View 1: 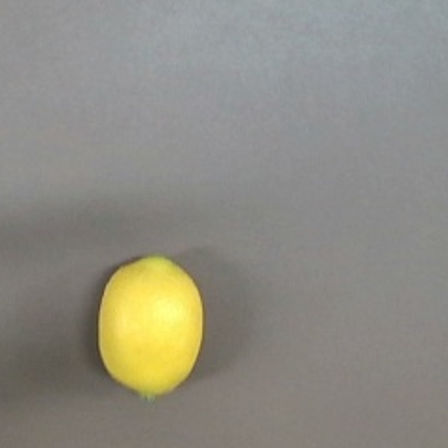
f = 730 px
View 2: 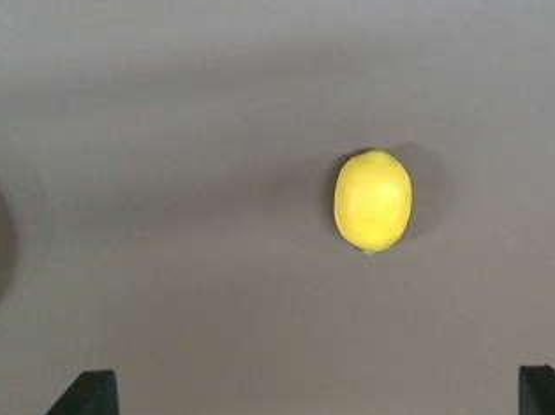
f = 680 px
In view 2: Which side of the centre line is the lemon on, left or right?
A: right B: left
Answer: A
